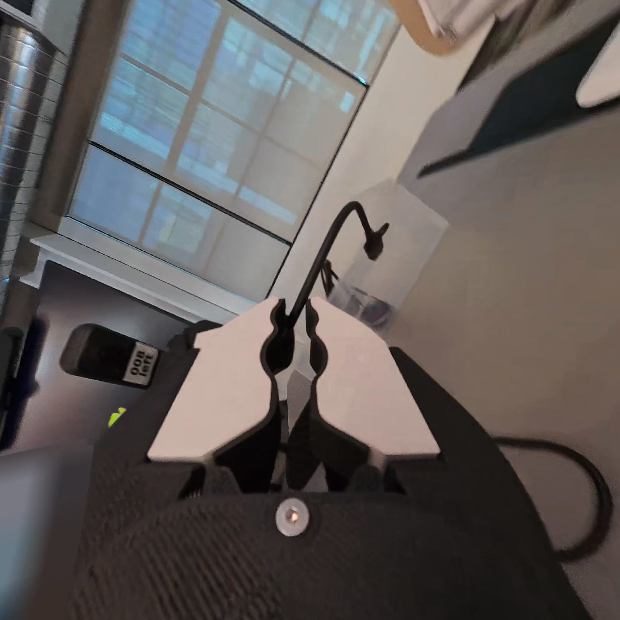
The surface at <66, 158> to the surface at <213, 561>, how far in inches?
137.1 inches
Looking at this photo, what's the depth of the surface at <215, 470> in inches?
2.3 inches
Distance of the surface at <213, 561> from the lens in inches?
1.7 inches
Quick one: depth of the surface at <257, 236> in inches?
113.6 inches
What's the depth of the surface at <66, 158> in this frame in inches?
96.6 inches
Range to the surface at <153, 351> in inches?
11.6 inches
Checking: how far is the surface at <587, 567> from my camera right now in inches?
5.6 inches
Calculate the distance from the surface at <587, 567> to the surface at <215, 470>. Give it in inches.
7.7 inches
